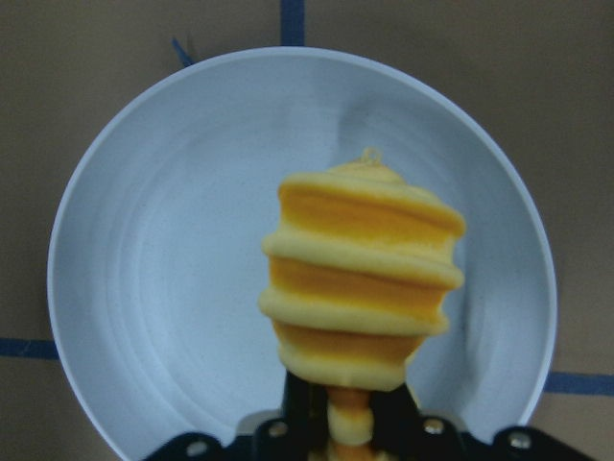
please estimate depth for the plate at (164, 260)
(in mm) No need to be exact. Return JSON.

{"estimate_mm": 201}

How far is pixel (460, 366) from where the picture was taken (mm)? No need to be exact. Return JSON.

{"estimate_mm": 187}

